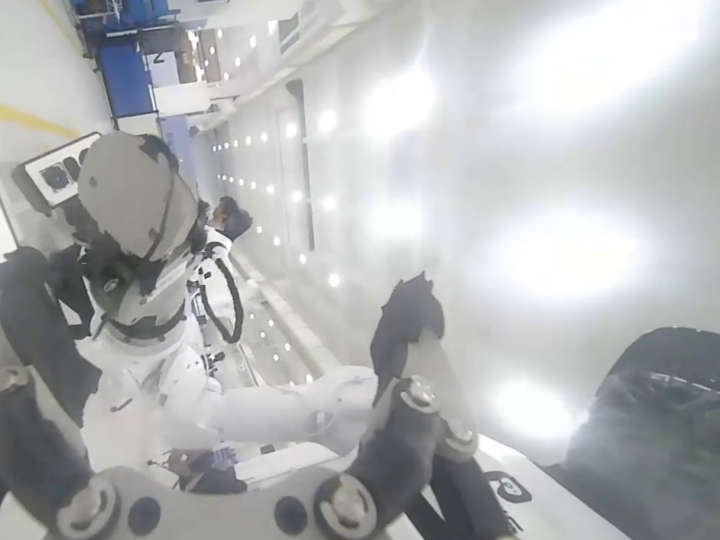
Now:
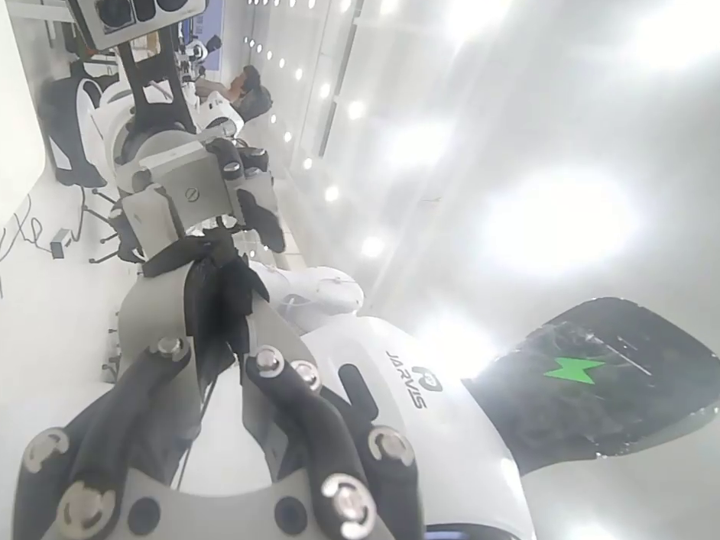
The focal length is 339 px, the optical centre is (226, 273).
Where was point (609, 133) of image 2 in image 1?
[565, 165]
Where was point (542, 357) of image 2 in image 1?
[627, 419]
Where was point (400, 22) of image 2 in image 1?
[342, 132]
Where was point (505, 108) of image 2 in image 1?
[461, 170]
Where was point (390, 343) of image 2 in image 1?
hidden
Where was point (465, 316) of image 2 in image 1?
[522, 370]
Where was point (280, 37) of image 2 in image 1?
[246, 167]
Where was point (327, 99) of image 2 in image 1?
[301, 202]
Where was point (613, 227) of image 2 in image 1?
[622, 242]
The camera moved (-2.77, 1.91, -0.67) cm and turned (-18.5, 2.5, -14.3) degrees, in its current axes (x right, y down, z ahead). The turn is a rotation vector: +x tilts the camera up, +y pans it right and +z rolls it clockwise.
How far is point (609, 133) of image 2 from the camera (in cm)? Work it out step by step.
Match in image 1: (565, 165)
Lens distortion: small
Corrected for the turn = (565, 165) rotated by (18.5, -2.5, 14.3) degrees = (606, 136)
Parallax in x = 606 − 609 = -3 px, too small to triangulate
Estimated depth ≈ 309.7 cm
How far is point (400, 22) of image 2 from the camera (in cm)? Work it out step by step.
Match in image 1: (342, 132)
Lens distortion: small
Corrected for the turn = (342, 132) rotated by (18.5, -2.5, 14.3) degrees = (399, 25)
Parallax in y = 25 − 22 = 3 px, too small to triangulate
Estimated depth ≈ 498.6 cm
